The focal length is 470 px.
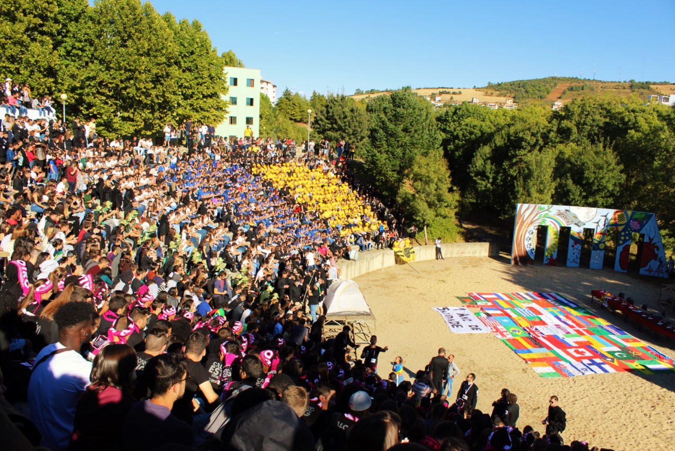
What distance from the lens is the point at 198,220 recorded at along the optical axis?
54.2ft

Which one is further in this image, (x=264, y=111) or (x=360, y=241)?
(x=264, y=111)

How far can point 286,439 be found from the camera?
2.46 metres

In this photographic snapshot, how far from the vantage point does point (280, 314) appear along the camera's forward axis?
11391 mm

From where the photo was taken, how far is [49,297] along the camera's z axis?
6.57 m

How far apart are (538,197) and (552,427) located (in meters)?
23.3

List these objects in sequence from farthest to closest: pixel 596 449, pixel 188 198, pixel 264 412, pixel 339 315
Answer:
pixel 188 198
pixel 339 315
pixel 596 449
pixel 264 412

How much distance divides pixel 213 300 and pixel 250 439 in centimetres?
856

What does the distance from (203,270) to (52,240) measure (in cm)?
304

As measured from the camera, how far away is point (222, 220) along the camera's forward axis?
61.8 ft

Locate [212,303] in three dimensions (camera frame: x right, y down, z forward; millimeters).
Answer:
(-2821, 1771, 10656)

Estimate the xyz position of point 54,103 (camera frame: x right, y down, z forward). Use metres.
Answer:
(-17.34, -7.45, 28.94)

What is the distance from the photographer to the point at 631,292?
79.0ft

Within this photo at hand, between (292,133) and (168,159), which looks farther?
(292,133)

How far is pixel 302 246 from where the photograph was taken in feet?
69.2

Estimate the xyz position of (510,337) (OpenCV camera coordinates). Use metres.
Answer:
(6.41, 4.16, 17.45)

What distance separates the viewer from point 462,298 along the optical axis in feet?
71.1

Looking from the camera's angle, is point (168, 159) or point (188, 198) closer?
point (188, 198)

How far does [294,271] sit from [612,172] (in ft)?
79.6

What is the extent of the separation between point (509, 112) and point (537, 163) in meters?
19.6

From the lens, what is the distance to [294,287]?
15.1m

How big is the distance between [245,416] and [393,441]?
812 millimetres

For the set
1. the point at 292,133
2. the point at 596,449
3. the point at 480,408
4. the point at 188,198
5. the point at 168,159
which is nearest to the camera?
the point at 596,449
